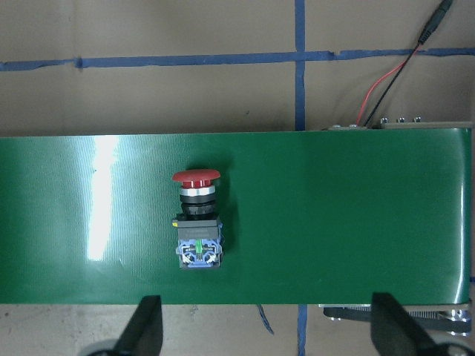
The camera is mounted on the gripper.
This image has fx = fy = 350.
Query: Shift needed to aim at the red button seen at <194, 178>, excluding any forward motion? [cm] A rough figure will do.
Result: left 5, up 4
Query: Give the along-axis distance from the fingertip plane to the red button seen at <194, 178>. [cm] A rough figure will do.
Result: 12
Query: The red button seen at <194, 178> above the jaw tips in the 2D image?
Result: yes
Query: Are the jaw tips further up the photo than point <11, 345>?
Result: yes
